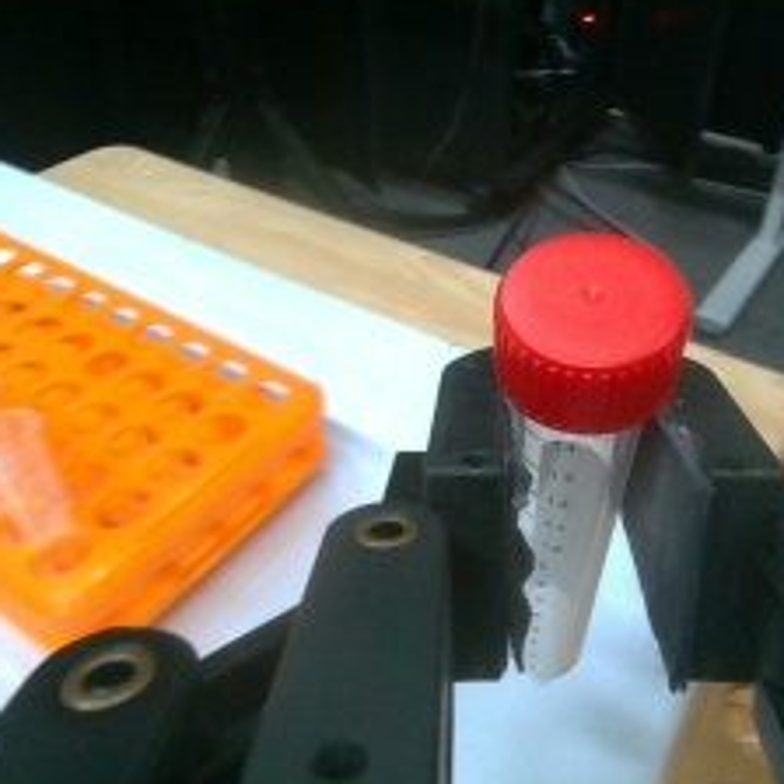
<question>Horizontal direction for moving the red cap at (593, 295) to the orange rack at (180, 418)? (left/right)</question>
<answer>left</answer>
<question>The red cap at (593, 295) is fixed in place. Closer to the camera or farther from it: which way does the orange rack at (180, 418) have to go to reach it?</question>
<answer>closer</answer>
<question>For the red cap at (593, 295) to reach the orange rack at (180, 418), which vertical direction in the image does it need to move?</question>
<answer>down</answer>
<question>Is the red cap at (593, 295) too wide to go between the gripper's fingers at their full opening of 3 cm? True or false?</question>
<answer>false</answer>
